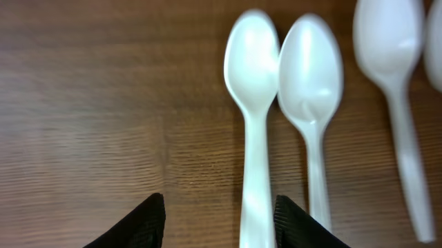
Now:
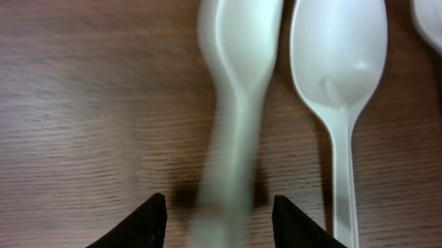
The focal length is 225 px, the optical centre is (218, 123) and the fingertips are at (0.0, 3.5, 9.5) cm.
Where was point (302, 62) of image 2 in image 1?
[286, 90]
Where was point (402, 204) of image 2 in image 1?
[362, 195]
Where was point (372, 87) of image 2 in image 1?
[332, 108]
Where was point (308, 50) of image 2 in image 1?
[290, 82]
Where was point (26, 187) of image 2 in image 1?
[85, 175]
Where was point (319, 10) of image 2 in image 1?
[296, 57]
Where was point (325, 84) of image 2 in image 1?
[302, 105]
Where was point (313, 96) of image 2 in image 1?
[294, 114]
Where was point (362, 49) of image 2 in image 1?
[325, 82]
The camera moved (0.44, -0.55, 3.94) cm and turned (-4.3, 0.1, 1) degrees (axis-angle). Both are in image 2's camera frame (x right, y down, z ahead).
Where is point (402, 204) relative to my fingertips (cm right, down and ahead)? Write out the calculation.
Match in image 1: (362, 195)
Lens distortion: small
Without the rotation = (362, 195) rotated by (4.3, -0.1, -1) degrees = (360, 174)
Shift in x = 360 - 402 = -42 px
Pixels from centre = 360 - 218 = 142 px
Depth = (focal length · move right - pixels from centre · move ahead) / shift = (225 · 0.44 - 142 · 3.94) / (-42) = (99 - 559.48) / (-42) = -460.48 / (-42) = 11.0 cm
Right of the camera ≈ 9.1 cm
Down from the camera ≈ 4.1 cm
From the fingertips = (right, down, depth) - fingertips = (9.1, 4.1, 11.0) - (0.0, 3.5, 9.5) = (9.1, 0.6, 1.5) cm
Would the fingertips close on that exact spot? no
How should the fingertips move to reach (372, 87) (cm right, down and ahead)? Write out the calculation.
Match in image 1: (332, 108)
Lens distortion: small
Without the rotation = (332, 108) rotated by (4.3, -0.1, -1) degrees = (332, 89)
Shift in x = 332 - 372 = -40 px
Pixels from centre = 332 - 218 = 114 px
Depth = (focal length · move right - pixels from centre · move ahead) / shift = (225 · 0.44 - 114 · 3.94) / (-40) = (99 - 449.16) / (-40) = -350.16 / (-40) = 8.8 cm
Right of the camera = (x - centre x) · depth / focal length = (372 - 218) · 8.8 / 225 = 6.0 cm
Down from the camera = (y - centre y) · depth / focal length = (87 - 123) · 8.8 / 225 = -1.4 cm
From the fingertips = (right, down, depth) - fingertips = (6.0, -1.4, 8.8) - (0.0, 3.5, 9.5) = (6.0, -4.9, -0.7) cm
Would the fingertips close on that exact spot? no
